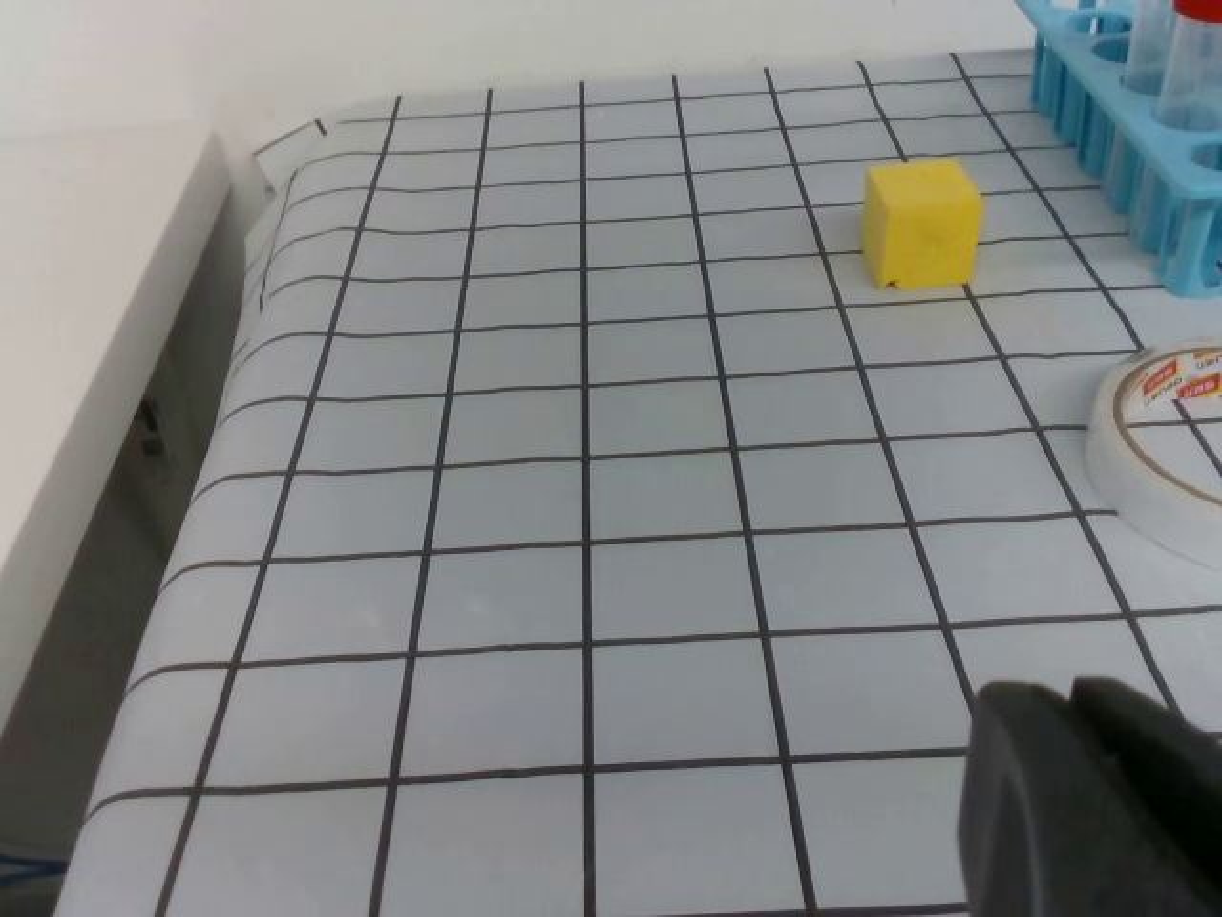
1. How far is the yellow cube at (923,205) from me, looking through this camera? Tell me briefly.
The range from the camera to the yellow cube at (923,205) is 44.6 cm.
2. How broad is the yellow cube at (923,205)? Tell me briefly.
A grasp on the yellow cube at (923,205) requires a jaw opening of about 4.6 cm.
